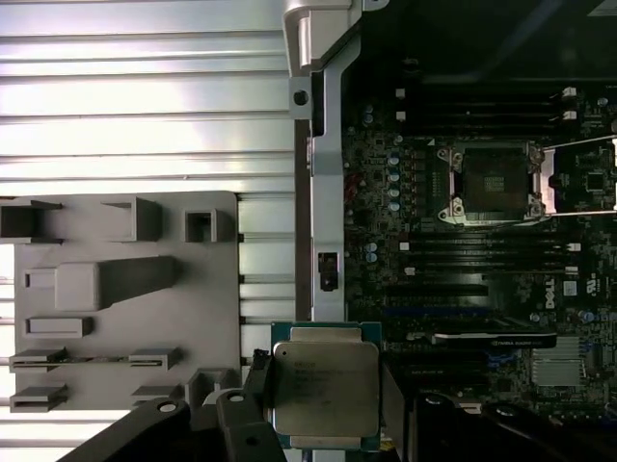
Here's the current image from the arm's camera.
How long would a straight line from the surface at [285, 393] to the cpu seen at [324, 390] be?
~15 millimeters
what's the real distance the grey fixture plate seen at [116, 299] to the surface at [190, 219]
~103 millimeters
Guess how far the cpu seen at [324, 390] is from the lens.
~152 millimeters
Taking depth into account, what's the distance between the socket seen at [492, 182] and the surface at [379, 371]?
~257 millimeters
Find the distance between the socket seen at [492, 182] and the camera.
~343 millimeters
